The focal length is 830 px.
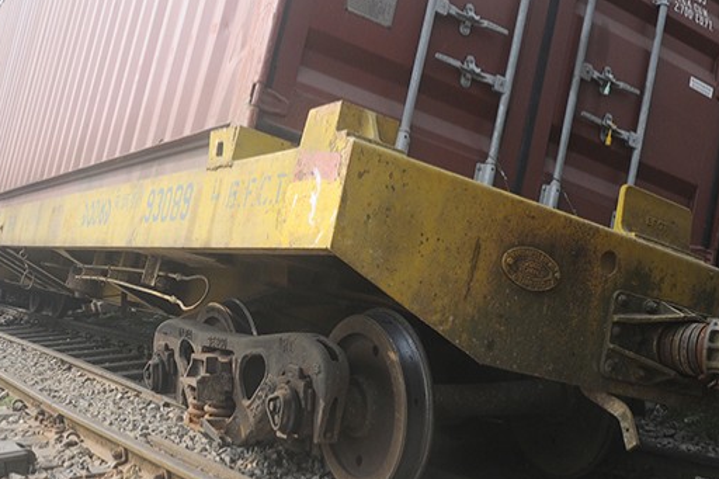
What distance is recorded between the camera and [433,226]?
301 cm

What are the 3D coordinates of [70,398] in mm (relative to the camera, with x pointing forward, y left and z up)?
(6267, 2113, -1176)

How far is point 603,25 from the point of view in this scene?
4274 mm

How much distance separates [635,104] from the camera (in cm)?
447

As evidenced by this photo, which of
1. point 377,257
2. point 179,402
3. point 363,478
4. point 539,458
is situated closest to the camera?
point 377,257

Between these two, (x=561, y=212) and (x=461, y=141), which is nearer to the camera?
(x=561, y=212)

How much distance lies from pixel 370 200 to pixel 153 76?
8.78 ft

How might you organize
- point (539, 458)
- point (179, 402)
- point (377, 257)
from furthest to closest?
point (179, 402) → point (539, 458) → point (377, 257)

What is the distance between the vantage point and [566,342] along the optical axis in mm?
3211

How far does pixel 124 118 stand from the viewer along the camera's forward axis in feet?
17.9

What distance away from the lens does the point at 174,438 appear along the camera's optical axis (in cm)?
477

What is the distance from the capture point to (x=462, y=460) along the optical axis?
4.53m

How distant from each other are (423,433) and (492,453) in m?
1.48

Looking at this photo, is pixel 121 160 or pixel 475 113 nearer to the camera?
pixel 475 113

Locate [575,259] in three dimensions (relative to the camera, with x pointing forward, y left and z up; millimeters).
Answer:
(3290, -869, -78)

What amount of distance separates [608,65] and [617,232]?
1231 mm

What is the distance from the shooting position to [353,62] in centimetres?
375

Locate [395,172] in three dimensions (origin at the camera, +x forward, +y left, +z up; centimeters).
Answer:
(292, -13, 23)

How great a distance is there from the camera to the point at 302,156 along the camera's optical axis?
3.06m

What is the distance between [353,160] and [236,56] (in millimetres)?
1309

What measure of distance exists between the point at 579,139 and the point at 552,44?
0.51 meters

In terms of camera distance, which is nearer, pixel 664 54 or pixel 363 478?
pixel 363 478

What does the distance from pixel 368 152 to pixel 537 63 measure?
1.60m
